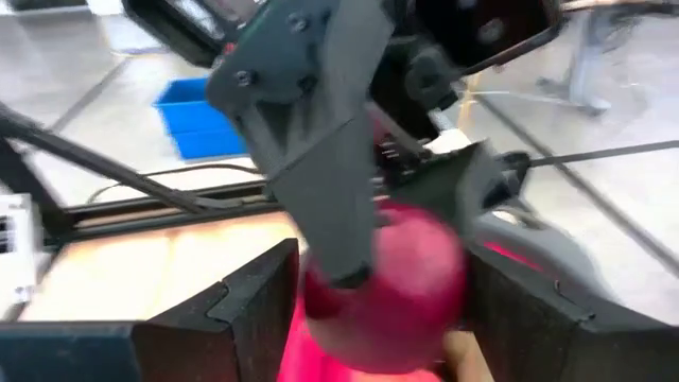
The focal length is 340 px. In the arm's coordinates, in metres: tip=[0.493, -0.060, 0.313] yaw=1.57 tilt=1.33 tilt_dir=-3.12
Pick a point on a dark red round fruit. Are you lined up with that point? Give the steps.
Dark red round fruit: pixel (393, 280)
Where the gripper would land, going straight down: (373, 250)
Offset right in the image ≈ 0.004 m
Offset up in the image ≈ -0.024 m
Image right, in the arm's axes = (cos(yaw), sin(yaw)) = (cos(1.57), sin(1.57)) = (0.001, 1.000)
Image up, in the arm's axes = (-sin(yaw), cos(yaw)) = (-1.000, 0.001)
Move = offset right × image right + offset up × image up = 0.004 × (0.001, 1.000) + (-0.024) × (-1.000, 0.001) = (0.024, 0.004) m
Goal = tip + move = (0.493, -0.060) + (0.024, 0.004) = (0.517, -0.056) m
Length of the move = √(0.024² + 0.004²) = 0.024 m
Lined up (within 0.02 m)? 0.024 ≥ 0.02, so no
